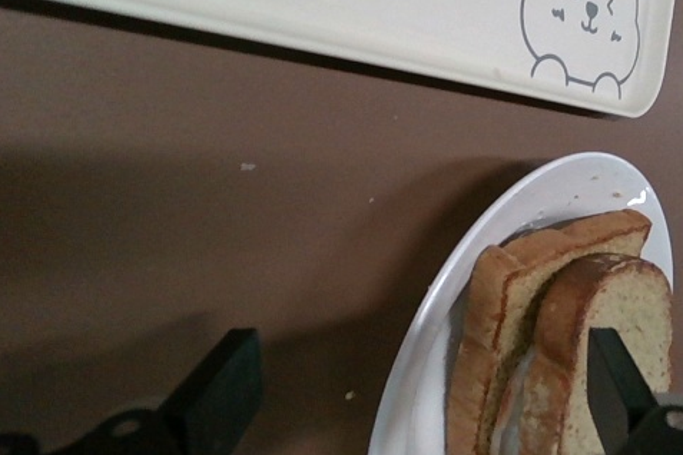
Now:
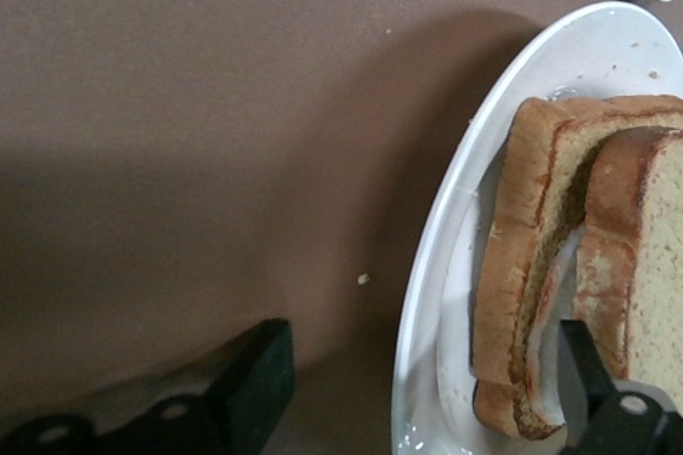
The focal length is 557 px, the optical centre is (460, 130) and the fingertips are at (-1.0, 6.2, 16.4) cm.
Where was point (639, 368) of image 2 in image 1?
out of view
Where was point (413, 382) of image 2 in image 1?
out of view
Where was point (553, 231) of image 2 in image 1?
[511, 350]
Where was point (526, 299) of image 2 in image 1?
[488, 406]
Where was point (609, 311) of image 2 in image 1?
[546, 432]
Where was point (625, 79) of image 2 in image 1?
[588, 203]
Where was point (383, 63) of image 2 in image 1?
[369, 224]
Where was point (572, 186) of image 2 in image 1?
[527, 314]
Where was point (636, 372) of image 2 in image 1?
out of view
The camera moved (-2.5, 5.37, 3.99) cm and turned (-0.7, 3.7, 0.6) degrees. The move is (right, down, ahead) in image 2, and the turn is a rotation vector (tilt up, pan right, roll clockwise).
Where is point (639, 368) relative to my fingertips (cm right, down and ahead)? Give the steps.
In image 1: out of view, so can't triangulate
Depth ~ 17.3 cm
Right of the camera = (x - centre x) * depth / focal length = (639 - 460) * 17.3 / 557 = 5.6 cm
Down from the camera = (y - centre y) * depth / focal length = (368 - 130) * 17.3 / 557 = 7.4 cm
Offset = (right, down, depth) - fingertips = (5.6, 7.4, 17.3) - (-1.0, 6.2, 16.4) = (6.6, 1.2, 0.9) cm
Between the fingers? no
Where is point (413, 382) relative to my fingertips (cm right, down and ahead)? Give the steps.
In image 1: out of view, so can't triangulate
Depth ~ 14.6 cm
Right of the camera = (x - centre x) * depth / focal length = (413 - 460) * 14.6 / 557 = -1.2 cm
Down from the camera = (y - centre y) * depth / focal length = (382 - 130) * 14.6 / 557 = 6.6 cm
Offset = (right, down, depth) - fingertips = (-1.2, 6.6, 14.6) - (-1.0, 6.2, 16.4) = (-0.2, 0.4, -1.8) cm
Between the fingers? yes
